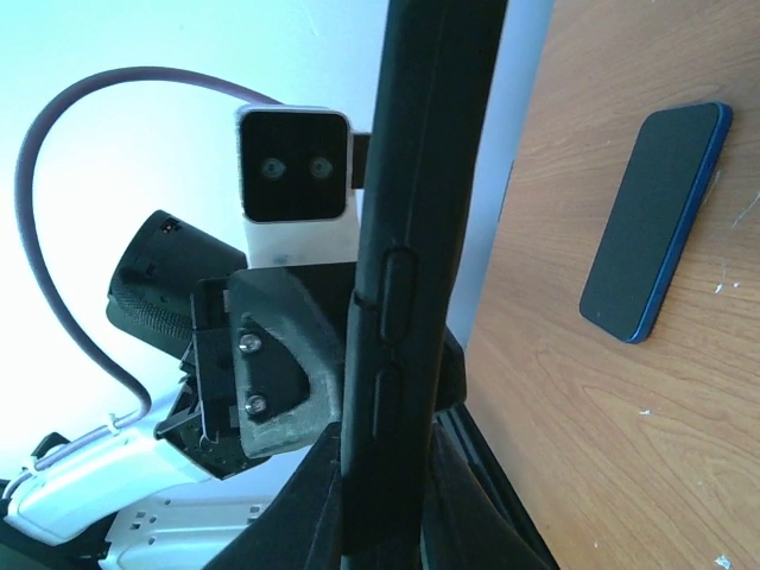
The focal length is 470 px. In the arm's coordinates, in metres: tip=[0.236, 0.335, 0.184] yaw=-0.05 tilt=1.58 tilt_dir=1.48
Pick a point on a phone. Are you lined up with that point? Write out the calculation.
Phone: at (679, 143)
Spot straight below the gripper: right of the image
Gap right in the image ≈ 0.072 m, ignoring height (the point only appears left of the landing spot because of the viewpoint)
Gap up in the image ≈ 0.213 m
Image right, in the arm's axes = (cos(yaw), sin(yaw)) = (cos(-0.05), sin(-0.05)) = (0.999, -0.050)
Image up, in the arm's axes = (-sin(yaw), cos(yaw)) = (0.050, 0.999)
Move = gap right × image right + gap up × image up = 0.072 × (0.999, -0.050) + 0.213 × (0.050, 0.999) = (0.083, 0.209) m
Goal = tip + move = (0.236, 0.335) + (0.083, 0.209) = (0.319, 0.544) m
Distance to move = √(0.083² + 0.209²) = 0.225 m
Lined up (within 0.02 m)? 0.225 ≥ 0.02, so no
